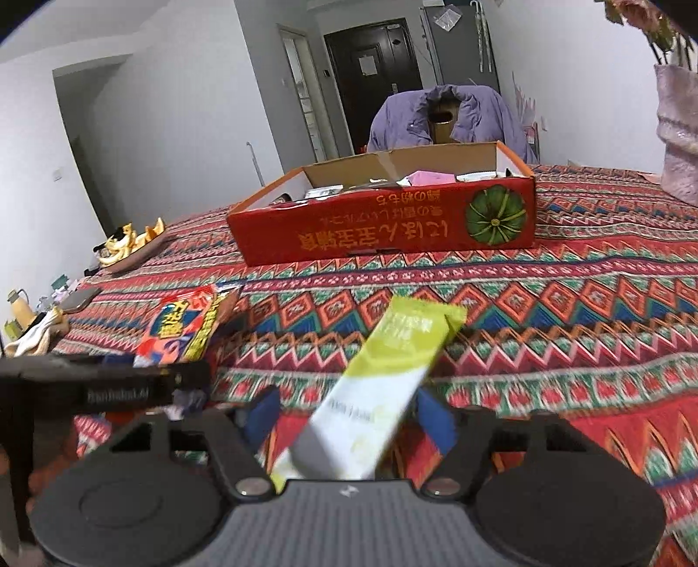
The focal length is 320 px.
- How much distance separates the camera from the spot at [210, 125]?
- Somewhere near 242.4 cm.
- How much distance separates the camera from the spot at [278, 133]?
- Somewhere near 252.9 cm.
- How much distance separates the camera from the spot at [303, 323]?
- Somewhere near 25.8 cm.
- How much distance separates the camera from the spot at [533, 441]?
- Somewhere near 6.9 cm.
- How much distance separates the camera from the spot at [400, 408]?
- Somewhere near 15.0 cm.
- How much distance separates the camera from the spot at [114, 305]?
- Somewhere near 41.8 cm.
